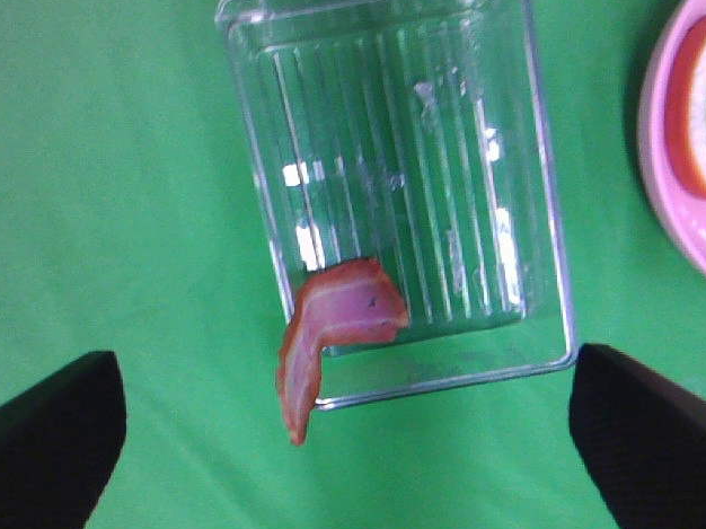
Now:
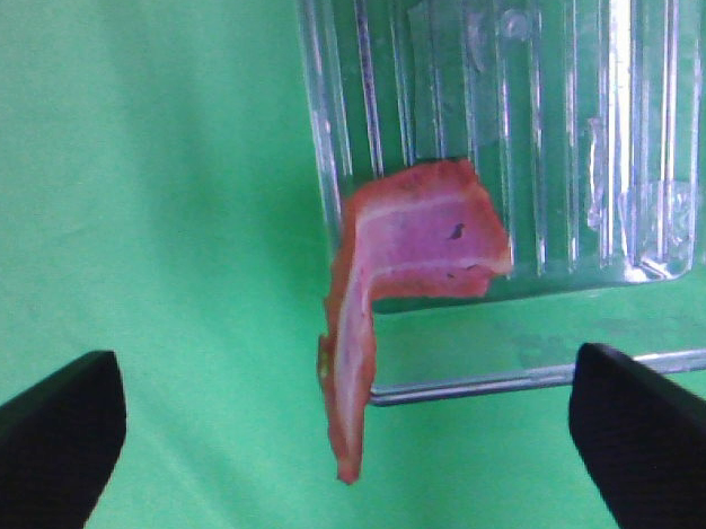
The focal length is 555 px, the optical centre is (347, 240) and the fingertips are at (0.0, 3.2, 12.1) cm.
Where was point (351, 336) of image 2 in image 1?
[299, 369]
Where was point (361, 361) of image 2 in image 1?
[308, 384]
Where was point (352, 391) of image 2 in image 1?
[300, 400]
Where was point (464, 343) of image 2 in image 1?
[383, 370]
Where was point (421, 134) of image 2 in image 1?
[344, 245]
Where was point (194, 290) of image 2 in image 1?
[205, 349]
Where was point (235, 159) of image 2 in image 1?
[228, 267]
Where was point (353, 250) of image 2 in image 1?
[300, 319]
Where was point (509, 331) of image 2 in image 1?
[408, 362]
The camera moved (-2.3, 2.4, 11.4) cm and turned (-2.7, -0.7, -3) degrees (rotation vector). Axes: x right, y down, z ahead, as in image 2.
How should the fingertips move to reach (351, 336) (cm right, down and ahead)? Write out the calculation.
In image 1: (299, 369)
Lens distortion: small
Without the rotation = (299, 369) rotated by (2.7, 0.7, 3) degrees = (300, 339)
Parallax in x = 300 - 351 = -51 px
Pixels from centre = 300 - 347 = -47 px
Depth = (focal length * move right - pixels from centre * move ahead) / parallax = (555 * (-2.3) - (-47) * 11.4) / (-51) = (-1276.5 - (-535.8)) / (-51) = -740.7 / (-51) = 14.5 cm
Right of the camera = (x - centre x) * depth / focal length = (351 - 347) * 14.5 / 555 = 0.1 cm
Down from the camera = (y - centre y) * depth / focal length = (336 - 240) * 14.5 / 555 = 2.5 cm
From the fingertips = (right, down, depth) - fingertips = (0.1, 2.5, 14.5) - (0.0, 3.2, 12.1) = (0.1, -0.7, 2.4) cm
Is that point where the fingertips would close? no
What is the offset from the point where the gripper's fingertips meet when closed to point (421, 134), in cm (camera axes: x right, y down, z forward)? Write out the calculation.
In image 1: (344, 245)
Lens distortion: small
Without the rotation = (344, 245) rotated by (2.7, 0.7, 3) degrees = (351, 219)
Parallax in y = 219 - 134 = 85 px
Pixels from centre = 219 - 240 = -21 px
Depth = (focal length * move down - pixels from centre * move ahead) / parallax = (555 * 2.4 - (-21) * 11.4) / 85 = (1332 - (-239.4)) / 85 = 1571.4 / 85 = 18.5 cm
Right of the camera = (x - centre x) * depth / focal length = (421 - 347) * 18.5 / 555 = 2.5 cm
Down from the camera = (y - centre y) * depth / focal length = (134 - 240) * 18.5 / 555 = -3.5 cm
From the fingertips = (right, down, depth) - fingertips = (2.5, -3.5, 18.5) - (0.0, 3.2, 12.1) = (2.5, -6.7, 6.4) cm
Is that point where the fingertips would close? no
